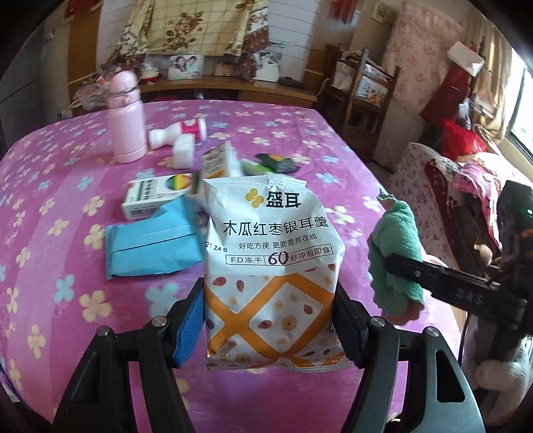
Between the green towel at (395, 235) and the image centre, which has the smaller pixel x-coordinate, the object or the centre?
Answer: the centre
If an object at the centre and the white box at (147, 196) were listed from left to right, would the white box at (147, 196) be listed after or before the centre object?
Answer: before
